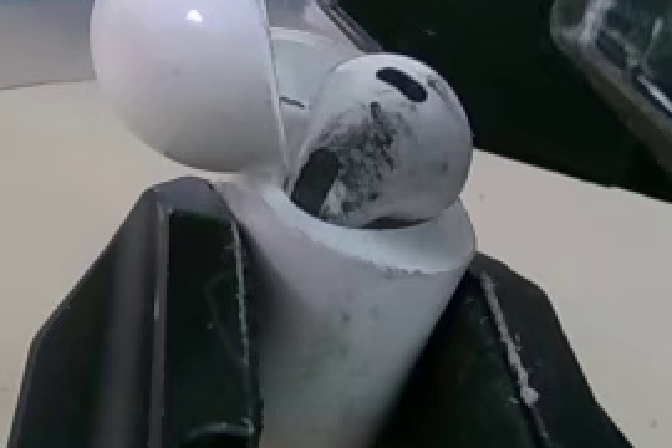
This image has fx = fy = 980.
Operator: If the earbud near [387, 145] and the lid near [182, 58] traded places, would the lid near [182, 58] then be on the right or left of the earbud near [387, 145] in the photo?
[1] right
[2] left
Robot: 1
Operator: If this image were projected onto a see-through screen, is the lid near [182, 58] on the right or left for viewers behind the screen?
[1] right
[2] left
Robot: 1
